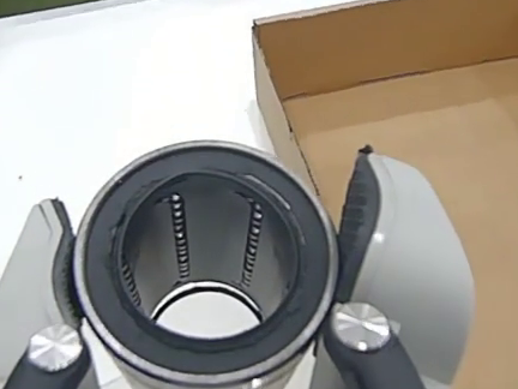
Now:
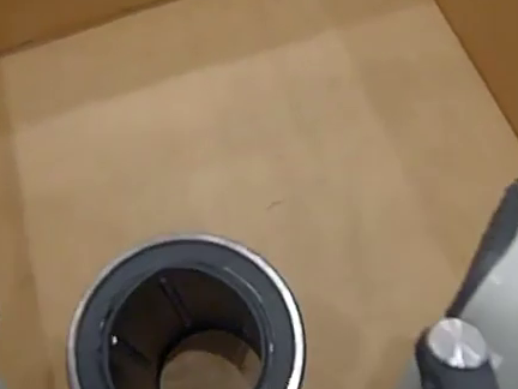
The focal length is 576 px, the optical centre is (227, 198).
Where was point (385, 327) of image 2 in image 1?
out of view
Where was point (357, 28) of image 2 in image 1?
[508, 100]
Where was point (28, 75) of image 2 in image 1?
[309, 111]
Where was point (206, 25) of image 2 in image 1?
[416, 93]
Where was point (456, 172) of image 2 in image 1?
out of view
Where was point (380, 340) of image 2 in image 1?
out of view
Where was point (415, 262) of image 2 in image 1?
out of view
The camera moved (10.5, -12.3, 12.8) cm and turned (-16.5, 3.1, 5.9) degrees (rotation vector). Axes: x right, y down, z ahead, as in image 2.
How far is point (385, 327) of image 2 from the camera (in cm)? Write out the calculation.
In image 1: out of view, so can't triangulate
Estimated depth: about 18.0 cm
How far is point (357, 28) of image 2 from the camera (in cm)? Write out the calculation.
In image 1: (508, 100)
Lens distortion: too large to triangulate
Estimated depth: about 22.6 cm
